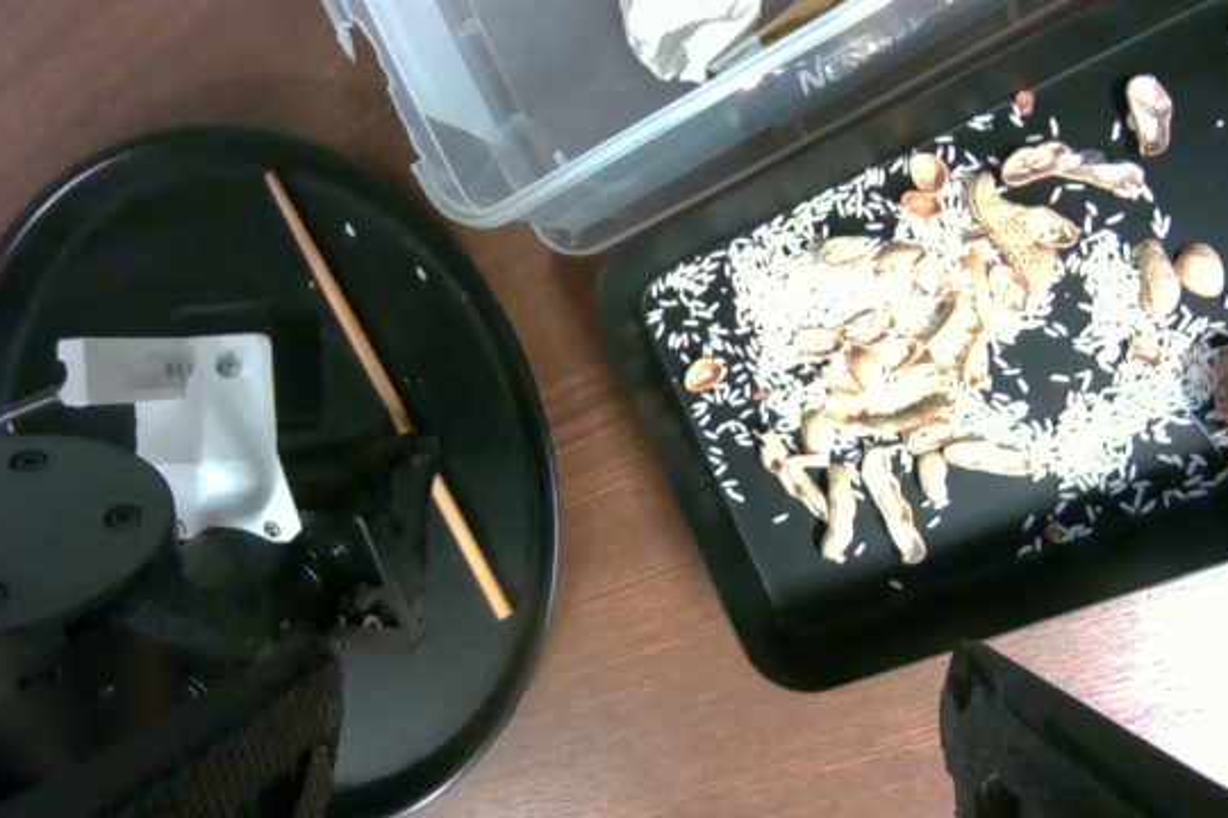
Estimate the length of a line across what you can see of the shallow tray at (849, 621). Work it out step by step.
Actual size ~ 19.9 cm
Opposite edges: (905, 104), (1126, 590)
Size in the image = sqrt((1126 - 905)**2 + (590 - 104)**2) = 534 px
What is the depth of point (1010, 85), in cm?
27.7
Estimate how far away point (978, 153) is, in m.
0.28
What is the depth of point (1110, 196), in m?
0.27
